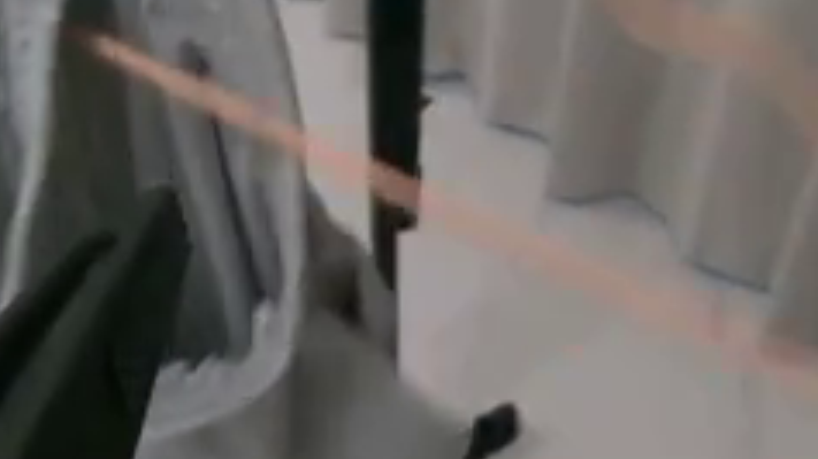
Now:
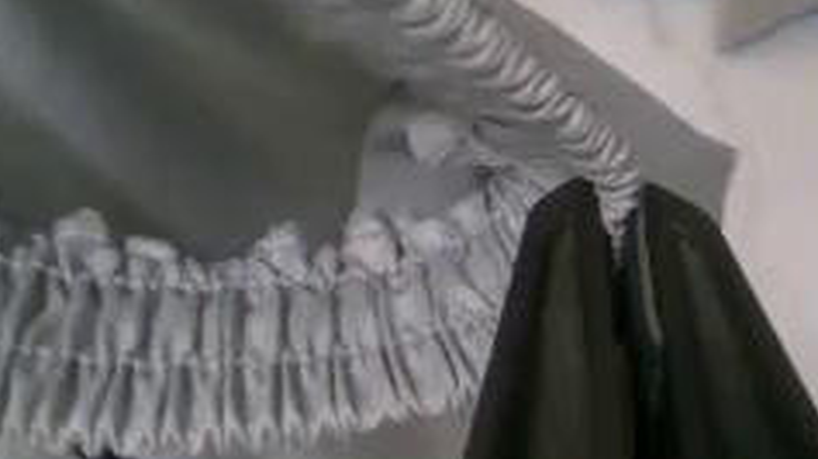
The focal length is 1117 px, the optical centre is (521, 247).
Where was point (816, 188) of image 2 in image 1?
out of view
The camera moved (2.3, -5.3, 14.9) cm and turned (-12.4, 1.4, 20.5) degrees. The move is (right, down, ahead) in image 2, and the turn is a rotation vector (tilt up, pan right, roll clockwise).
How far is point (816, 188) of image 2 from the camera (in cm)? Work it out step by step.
Same point in image 1: out of view, so can't triangulate
Depth by eye ≈ 124.0 cm
